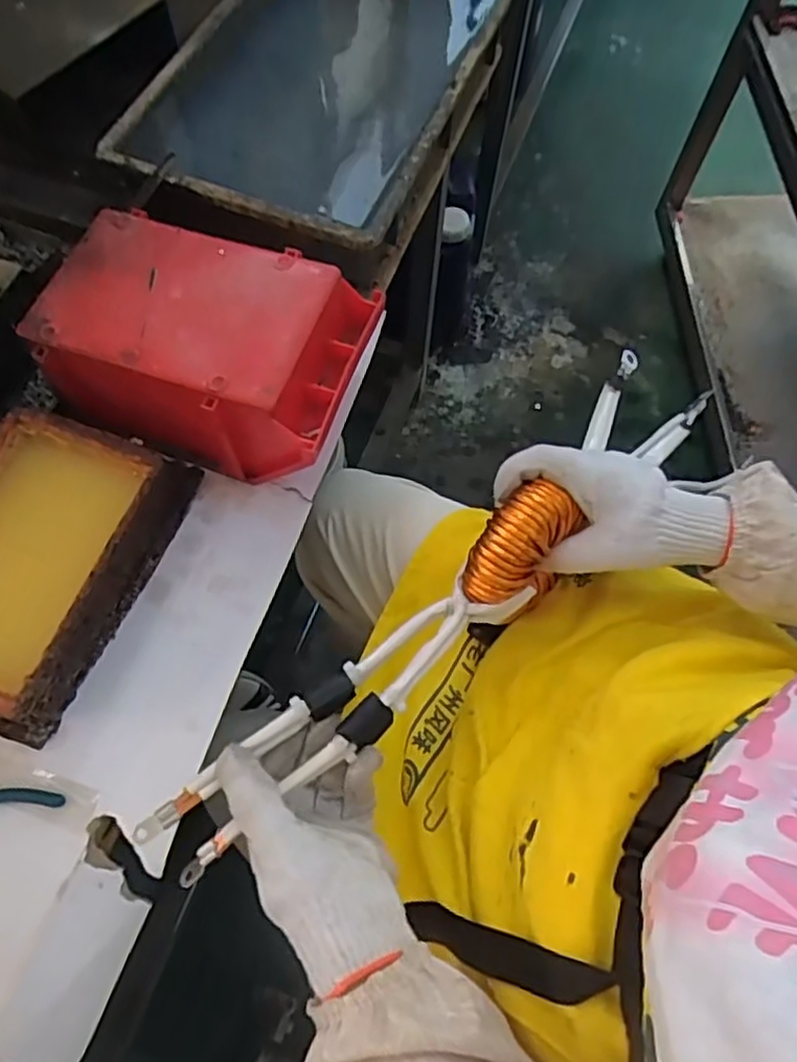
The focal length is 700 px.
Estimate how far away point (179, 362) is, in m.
0.497
